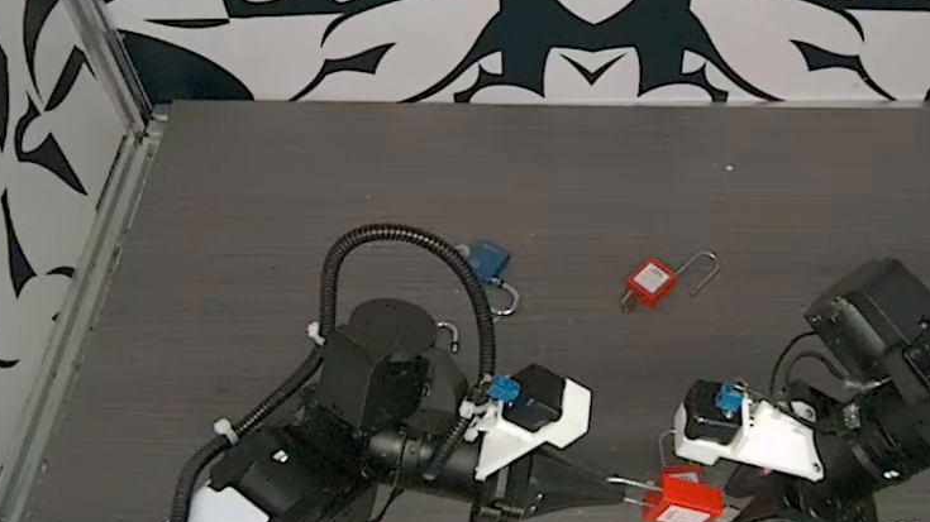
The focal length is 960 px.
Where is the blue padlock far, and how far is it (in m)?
(486, 261), 1.078 m
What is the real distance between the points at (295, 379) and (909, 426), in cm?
37.9
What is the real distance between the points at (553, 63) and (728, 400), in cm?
73.0
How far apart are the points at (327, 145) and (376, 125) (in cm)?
6.9
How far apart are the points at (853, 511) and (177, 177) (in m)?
0.962
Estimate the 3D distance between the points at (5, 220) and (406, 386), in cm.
63.8
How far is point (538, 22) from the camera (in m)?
1.184
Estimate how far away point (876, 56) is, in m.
1.232
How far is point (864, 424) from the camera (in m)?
0.591
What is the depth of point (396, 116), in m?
1.270
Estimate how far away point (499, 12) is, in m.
1.187
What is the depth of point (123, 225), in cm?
114.9
